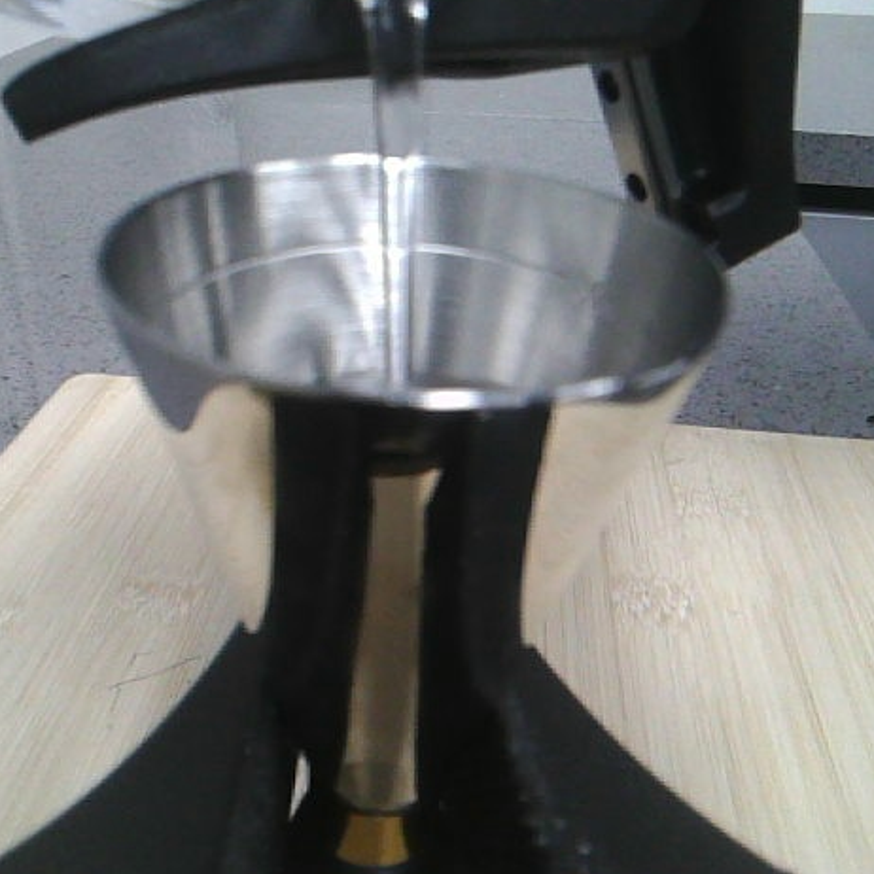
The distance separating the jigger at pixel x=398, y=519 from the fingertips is 6.0 cm.
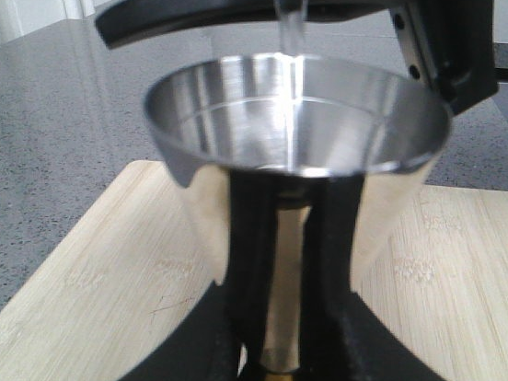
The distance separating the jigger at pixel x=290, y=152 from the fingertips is 4.1 cm.
